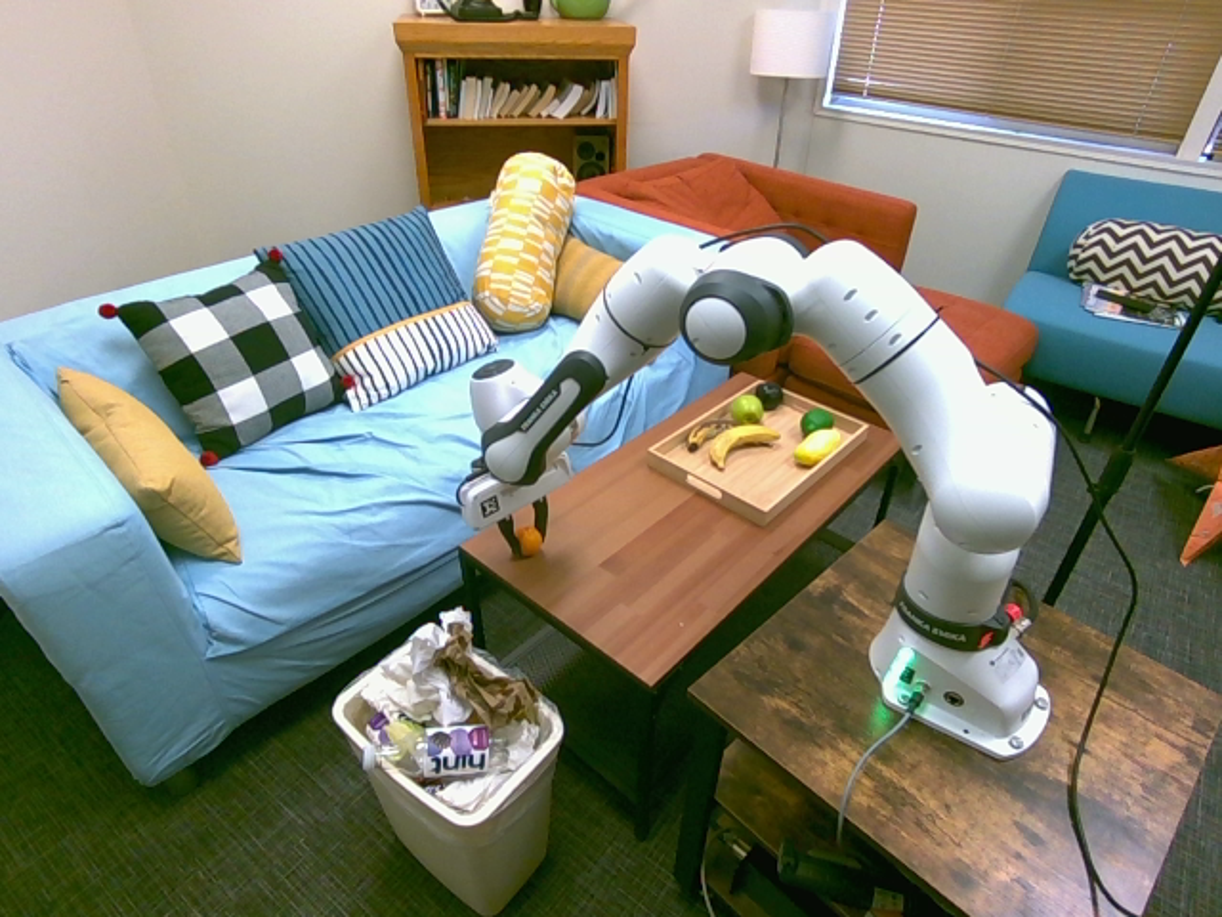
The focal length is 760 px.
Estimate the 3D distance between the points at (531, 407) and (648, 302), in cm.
21.6
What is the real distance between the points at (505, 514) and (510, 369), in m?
0.254
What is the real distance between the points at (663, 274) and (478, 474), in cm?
47.8
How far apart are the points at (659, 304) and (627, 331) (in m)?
0.059
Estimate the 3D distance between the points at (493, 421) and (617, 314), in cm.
30.6
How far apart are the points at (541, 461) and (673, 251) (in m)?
0.337
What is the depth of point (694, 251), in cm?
87.9
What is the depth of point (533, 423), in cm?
100.5
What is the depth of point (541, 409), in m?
0.992
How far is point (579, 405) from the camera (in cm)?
97.2
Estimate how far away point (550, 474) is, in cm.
126.9
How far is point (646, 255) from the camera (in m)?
0.891
